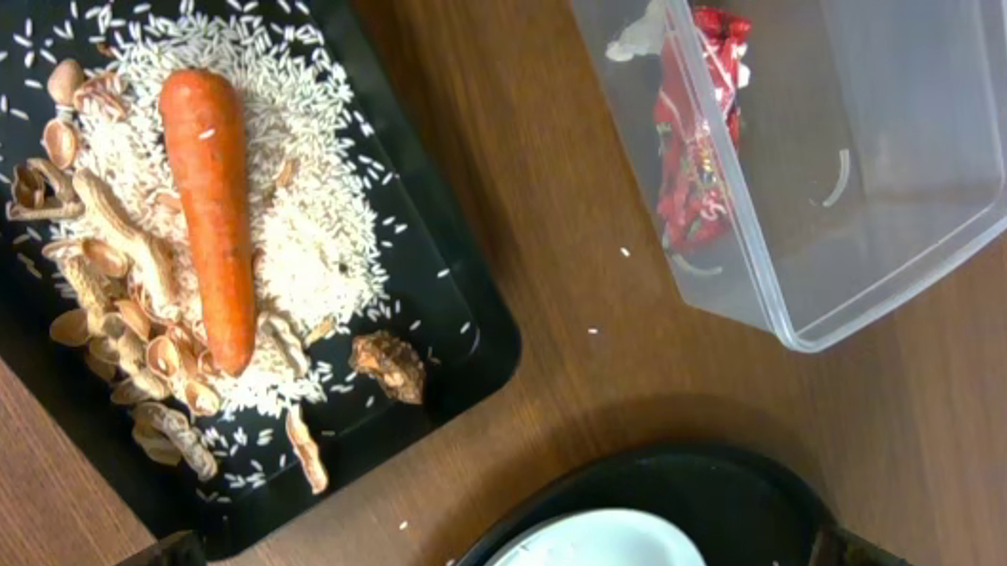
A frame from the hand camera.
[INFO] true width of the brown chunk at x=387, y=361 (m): 0.024
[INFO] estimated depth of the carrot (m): 0.249
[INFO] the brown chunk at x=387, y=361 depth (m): 0.306
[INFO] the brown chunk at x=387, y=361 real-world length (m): 0.041
